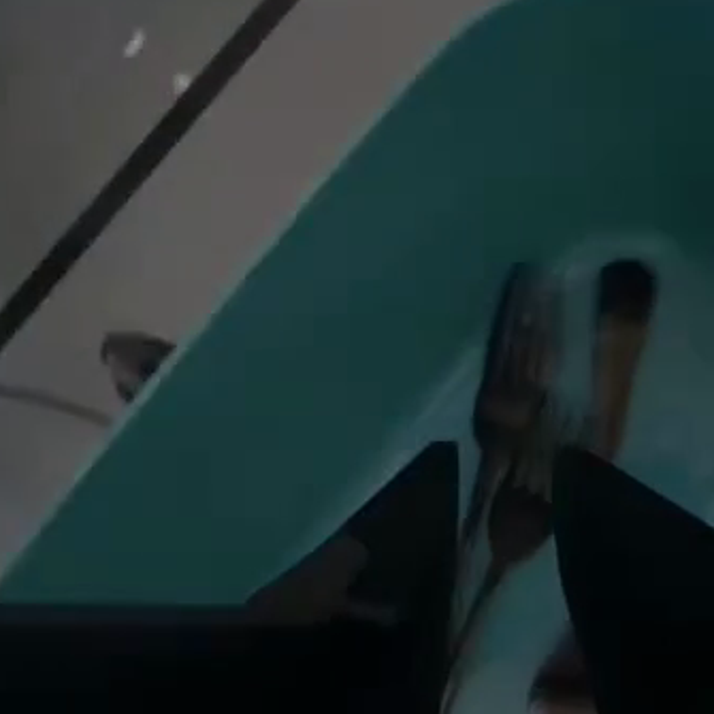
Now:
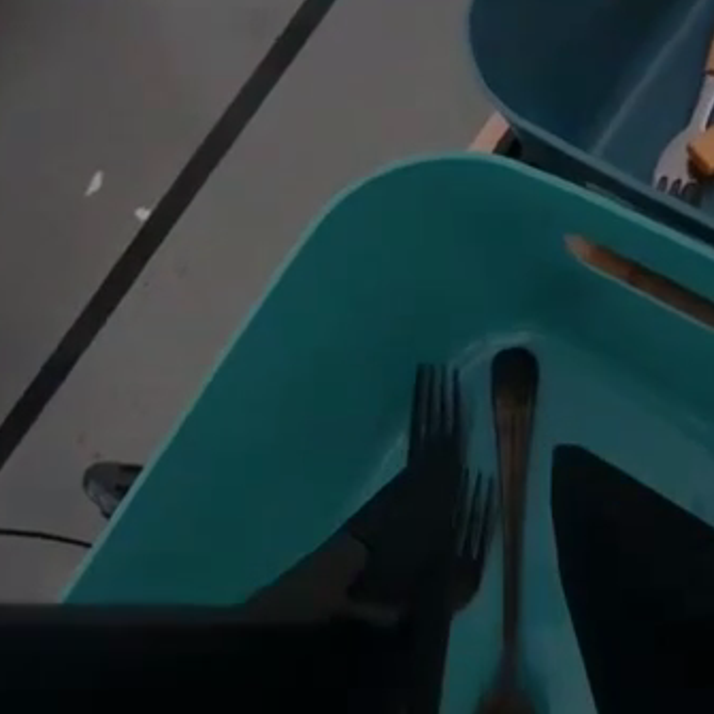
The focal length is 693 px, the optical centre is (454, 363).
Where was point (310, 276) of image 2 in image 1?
[426, 115]
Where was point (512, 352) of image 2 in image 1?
[626, 266]
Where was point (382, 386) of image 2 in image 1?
[472, 282]
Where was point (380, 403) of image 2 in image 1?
[465, 303]
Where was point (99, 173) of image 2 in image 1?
[139, 34]
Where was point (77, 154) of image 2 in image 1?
[119, 10]
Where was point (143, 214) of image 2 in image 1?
[184, 80]
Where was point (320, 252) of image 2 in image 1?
[444, 85]
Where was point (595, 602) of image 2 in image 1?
on the gripper
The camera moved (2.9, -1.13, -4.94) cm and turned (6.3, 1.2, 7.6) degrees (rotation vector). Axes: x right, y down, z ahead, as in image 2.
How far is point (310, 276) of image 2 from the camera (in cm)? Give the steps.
Same point in image 1: (426, 115)
Lens distortion: small
Without the rotation = (426, 115) rotated by (-6.3, -1.2, -7.6) degrees = (386, 204)
Shift in x = 386 − 310 = 76 px
Pixels from centre = 386 − 454 = -68 px
Depth = (focal length × move right − pixels from centre × move ahead) / shift = (693 × 2.9 − (-68) × (-4.94)) / 76 = (2009.7 − 335.92) / 76 = 1673.78 / 76 = 22.0 cm
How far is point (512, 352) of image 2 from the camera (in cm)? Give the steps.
Same point in image 1: (626, 266)
Lens distortion: small
Without the rotation = (626, 266) rotated by (-6.3, -1.2, -7.6) degrees = (600, 322)
Shift in x = 600 − 512 = 88 px
Pixels from centre = 600 − 454 = 146 px
Depth = (focal length × move right − pixels from centre × move ahead) / shift = (693 × 2.9 − 146 × (-4.94)) / 88 = (2009.7 − (-721.24)) / 88 = 2730.94 / 88 = 31.0 cm
